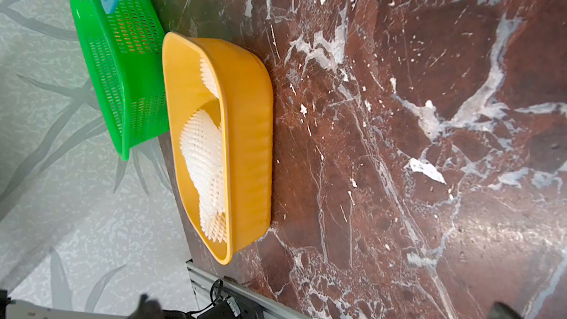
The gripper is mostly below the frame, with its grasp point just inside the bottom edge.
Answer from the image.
* **axial distance tip to the yellow tray seen at (251, 140):** 22.7 cm
* **the yellow tray seen at (251, 140) side-to-side offset from the gripper axis:** left 7.4 cm
